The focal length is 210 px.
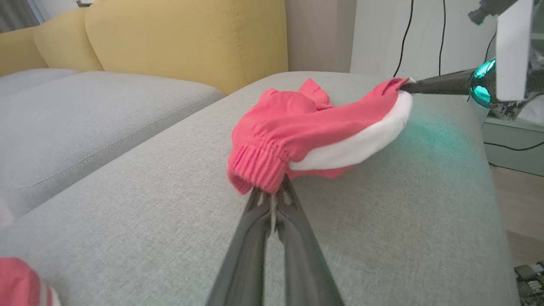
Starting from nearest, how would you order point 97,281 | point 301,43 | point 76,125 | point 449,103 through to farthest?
1. point 97,281
2. point 449,103
3. point 76,125
4. point 301,43

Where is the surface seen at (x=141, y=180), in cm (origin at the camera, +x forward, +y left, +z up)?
(24.4, 15.5, -2.1)

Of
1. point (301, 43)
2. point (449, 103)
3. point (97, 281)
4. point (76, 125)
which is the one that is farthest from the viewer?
point (301, 43)

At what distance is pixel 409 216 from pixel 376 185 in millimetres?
41

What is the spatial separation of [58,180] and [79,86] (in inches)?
23.50

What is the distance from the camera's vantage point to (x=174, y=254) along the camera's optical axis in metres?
0.16

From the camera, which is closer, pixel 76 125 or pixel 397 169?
pixel 397 169

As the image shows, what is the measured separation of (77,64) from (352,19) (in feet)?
5.59

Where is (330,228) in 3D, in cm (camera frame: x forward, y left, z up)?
(17.6, -4.9, -5.5)

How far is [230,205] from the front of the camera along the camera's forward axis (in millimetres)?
198

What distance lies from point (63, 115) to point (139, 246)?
1.926ft

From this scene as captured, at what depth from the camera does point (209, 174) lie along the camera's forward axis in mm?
235

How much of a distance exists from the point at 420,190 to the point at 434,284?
9.4 centimetres

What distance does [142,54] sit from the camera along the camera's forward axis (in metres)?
0.90

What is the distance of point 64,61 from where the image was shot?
4.676 feet

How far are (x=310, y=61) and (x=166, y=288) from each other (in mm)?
881

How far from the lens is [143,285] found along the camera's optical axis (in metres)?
0.15

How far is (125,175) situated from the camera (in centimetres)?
26.1

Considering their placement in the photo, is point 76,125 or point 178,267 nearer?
point 178,267

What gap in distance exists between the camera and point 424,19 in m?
0.75

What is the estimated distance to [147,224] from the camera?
0.621 feet

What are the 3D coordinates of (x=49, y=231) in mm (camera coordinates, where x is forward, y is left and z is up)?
(201, 228, -70)
